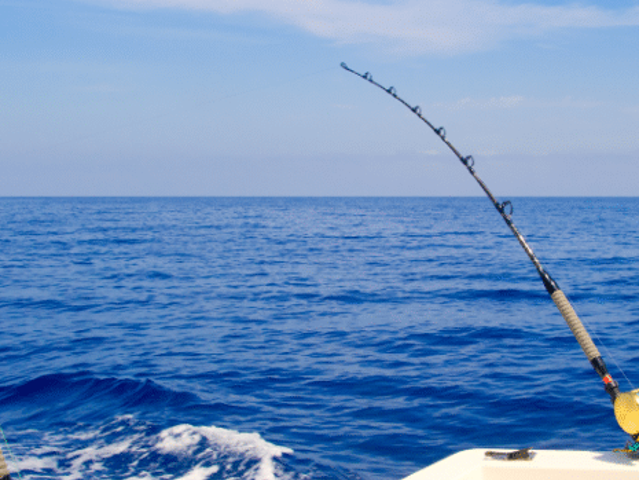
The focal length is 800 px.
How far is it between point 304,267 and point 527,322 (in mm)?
11574

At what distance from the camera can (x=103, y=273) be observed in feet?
76.4

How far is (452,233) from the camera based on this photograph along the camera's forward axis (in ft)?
139

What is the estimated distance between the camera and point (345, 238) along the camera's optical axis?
3727 cm

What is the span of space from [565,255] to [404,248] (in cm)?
715

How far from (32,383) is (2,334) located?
4241mm

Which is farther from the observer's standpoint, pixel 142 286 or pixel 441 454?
pixel 142 286

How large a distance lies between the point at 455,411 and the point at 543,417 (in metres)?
0.89

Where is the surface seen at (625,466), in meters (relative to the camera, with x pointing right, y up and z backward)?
(1.03, -0.76, -2.61)

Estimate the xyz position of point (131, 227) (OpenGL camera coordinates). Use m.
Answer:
(-11.12, 0.74, -49.08)

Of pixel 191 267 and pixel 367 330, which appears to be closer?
pixel 367 330

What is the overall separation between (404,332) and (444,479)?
1047 cm

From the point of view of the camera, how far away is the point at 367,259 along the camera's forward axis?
26559 millimetres

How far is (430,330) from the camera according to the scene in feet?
42.8

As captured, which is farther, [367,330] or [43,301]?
[43,301]

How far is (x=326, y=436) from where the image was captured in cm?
751

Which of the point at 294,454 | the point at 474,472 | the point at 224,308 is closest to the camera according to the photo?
the point at 474,472

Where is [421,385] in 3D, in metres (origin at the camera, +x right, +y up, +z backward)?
(1.20, -1.71, -9.32)

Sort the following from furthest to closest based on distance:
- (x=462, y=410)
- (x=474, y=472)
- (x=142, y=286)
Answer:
(x=142, y=286)
(x=462, y=410)
(x=474, y=472)

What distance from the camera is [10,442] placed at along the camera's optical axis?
779 centimetres

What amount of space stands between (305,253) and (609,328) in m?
17.5

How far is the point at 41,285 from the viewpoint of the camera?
67.7ft

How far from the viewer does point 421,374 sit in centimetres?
987
